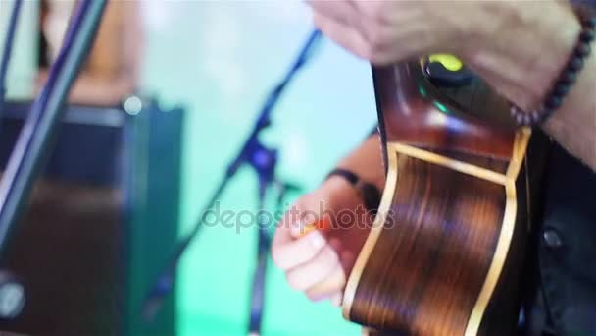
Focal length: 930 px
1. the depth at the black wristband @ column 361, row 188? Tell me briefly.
The black wristband @ column 361, row 188 sits 100.1 cm from the camera.
